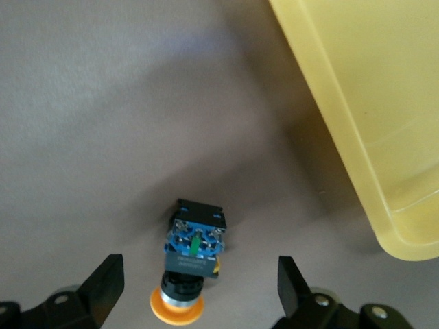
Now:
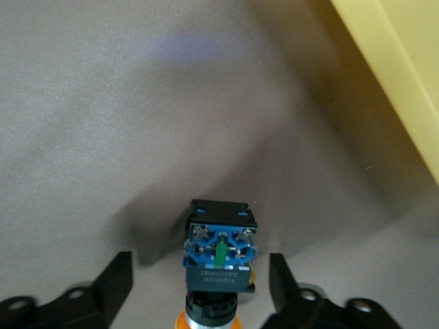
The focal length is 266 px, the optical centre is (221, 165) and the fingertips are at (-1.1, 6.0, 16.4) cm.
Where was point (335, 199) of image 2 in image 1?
[292, 212]
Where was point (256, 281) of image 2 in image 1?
[220, 270]
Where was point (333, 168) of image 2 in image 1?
[293, 188]
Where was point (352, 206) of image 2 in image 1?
[304, 220]
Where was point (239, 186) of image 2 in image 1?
[217, 193]
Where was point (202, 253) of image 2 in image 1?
[181, 243]
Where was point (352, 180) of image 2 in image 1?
[307, 200]
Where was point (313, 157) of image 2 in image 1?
[278, 177]
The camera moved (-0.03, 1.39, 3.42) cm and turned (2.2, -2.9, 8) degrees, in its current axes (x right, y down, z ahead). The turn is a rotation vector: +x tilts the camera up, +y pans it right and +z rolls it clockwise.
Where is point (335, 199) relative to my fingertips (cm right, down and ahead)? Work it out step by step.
Same point in image 1: (292, 212)
Lens distortion: small
Corrected for the turn = (292, 212) rotated by (-2.2, 2.9, -8) degrees = (314, 212)
Disparity in x = 314 - 335 = -21 px
Pixels from centre = 314 - 221 = 93 px
Depth = (focal length * move right - pixels from centre * move ahead) / disparity = (266 * (-0.03) - 93 * 3.42) / (-21) = (-7.98 - 318.06) / (-21) = -326.04 / (-21) = 15.5 cm
Right of the camera = (x - centre x) * depth / focal length = (335 - 221) * 15.5 / 266 = 6.6 cm
Down from the camera = (y - centre y) * depth / focal length = (199 - 165) * 15.5 / 266 = 2.0 cm
Offset = (right, down, depth) - fingertips = (6.6, 2.0, 15.5) - (-1.1, 6.0, 16.4) = (7.7, -4.0, -0.9) cm
Is that point where the fingertips would close? no
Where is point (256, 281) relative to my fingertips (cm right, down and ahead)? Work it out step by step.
Same point in image 1: (220, 270)
Lens distortion: small
Corrected for the turn = (220, 270) rotated by (-2.2, 2.9, -8) degrees = (249, 280)
Disparity in x = 249 - 256 = -7 px, too small to triangulate
Depth by eye ~ 16.7 cm
Right of the camera = (x - centre x) * depth / focal length = (256 - 221) * 16.7 / 266 = 2.2 cm
Down from the camera = (y - centre y) * depth / focal length = (281 - 165) * 16.7 / 266 = 7.3 cm
Offset = (right, down, depth) - fingertips = (2.2, 7.3, 16.7) - (-1.1, 6.0, 16.4) = (3.3, 1.3, 0.3) cm
Is that point where the fingertips would close? maybe
